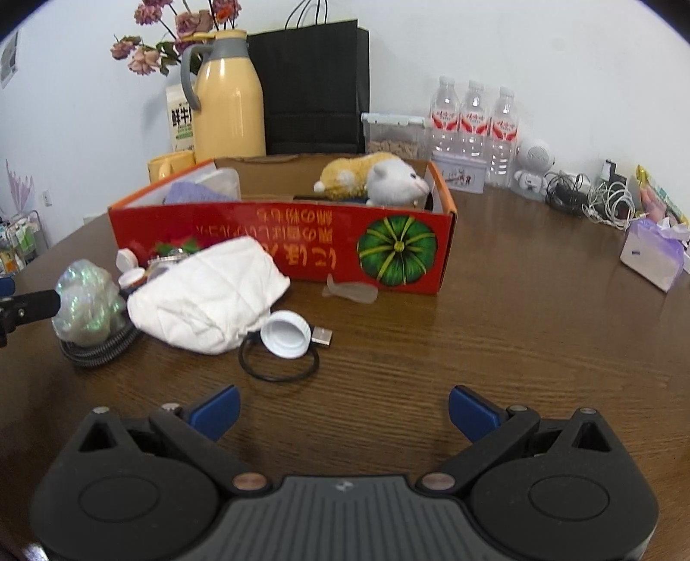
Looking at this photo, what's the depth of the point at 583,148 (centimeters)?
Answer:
~50.1 centimeters
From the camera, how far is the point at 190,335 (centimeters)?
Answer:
~18.4 centimeters
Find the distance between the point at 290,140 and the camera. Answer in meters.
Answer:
~0.582 meters
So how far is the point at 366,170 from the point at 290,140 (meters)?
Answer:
~0.338 meters
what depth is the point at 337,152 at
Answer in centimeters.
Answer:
~57.3 centimeters
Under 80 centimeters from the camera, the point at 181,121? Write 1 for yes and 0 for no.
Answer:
1
